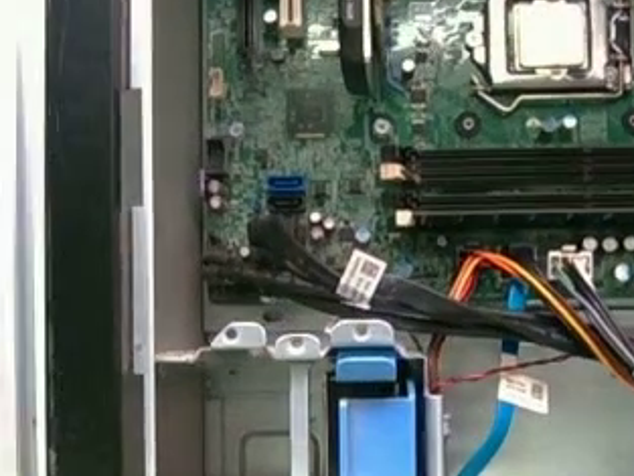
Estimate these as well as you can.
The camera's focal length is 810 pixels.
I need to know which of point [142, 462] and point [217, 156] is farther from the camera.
point [217, 156]
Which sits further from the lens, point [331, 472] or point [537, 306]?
point [537, 306]
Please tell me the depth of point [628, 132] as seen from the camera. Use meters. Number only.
0.357
